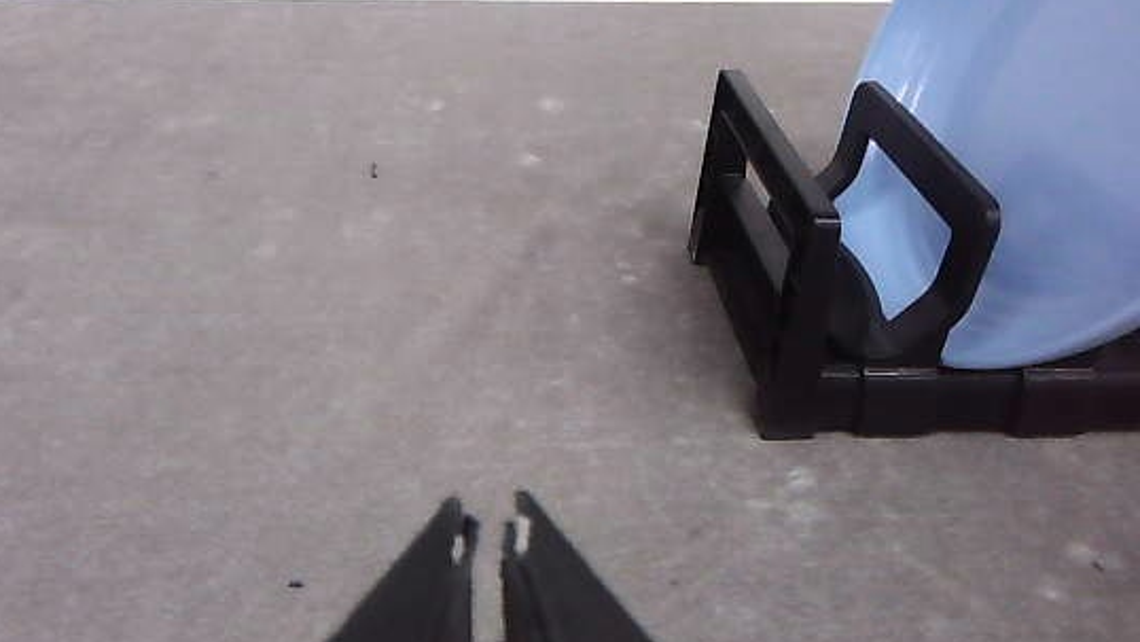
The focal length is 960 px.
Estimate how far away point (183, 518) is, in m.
0.276
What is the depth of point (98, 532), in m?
0.271
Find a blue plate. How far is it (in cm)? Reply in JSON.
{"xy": [1005, 41], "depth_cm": 37.0}
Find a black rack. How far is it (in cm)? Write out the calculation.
Pixel: (835, 365)
Opposite edges: (914, 117), (914, 433)
Span in pixels = 433 − 117 = 316 px
Actual span ≈ 10.5 cm
Depth = focal length × actual span / span in pixels = 960 × 10.5 / 316 = 31.9 cm
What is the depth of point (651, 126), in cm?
51.9
